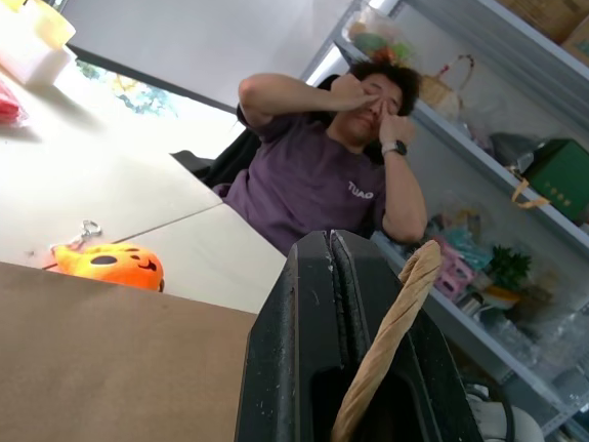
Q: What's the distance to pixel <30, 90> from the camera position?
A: 52.7 centimetres
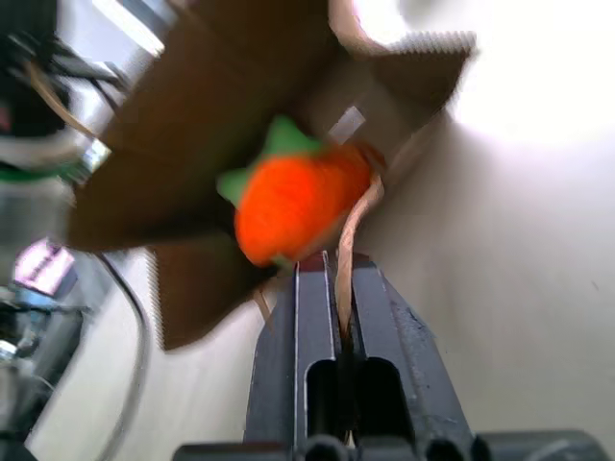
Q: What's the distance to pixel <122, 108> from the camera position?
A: 18.2 centimetres
